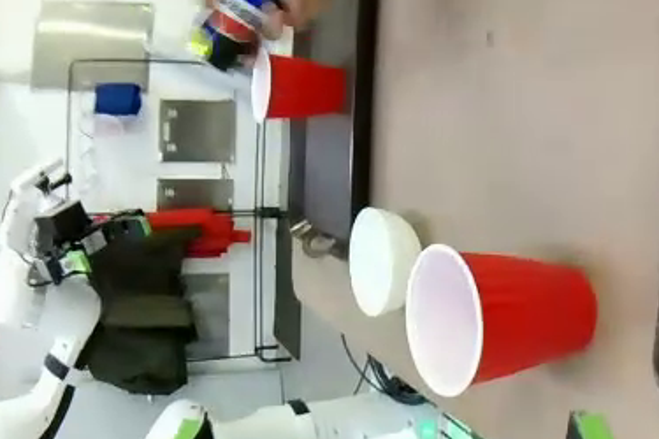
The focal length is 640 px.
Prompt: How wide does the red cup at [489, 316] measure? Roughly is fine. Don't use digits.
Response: Eight centimetres

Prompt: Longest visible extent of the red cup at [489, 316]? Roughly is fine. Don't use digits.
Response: Thirteen centimetres

